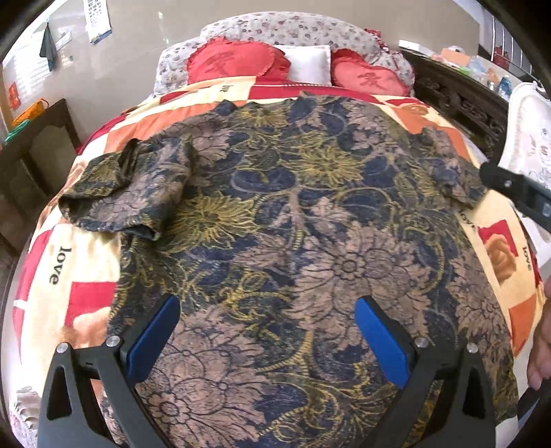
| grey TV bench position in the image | Grey TV bench not visible |
| the point at (x=113, y=272) distance to camera | 18 centimetres |
| the point at (x=350, y=134) camera distance | 27 centimetres |
| can see the floral garment | Yes |
| depth to the red pillows at (x=238, y=63) | 56 centimetres |
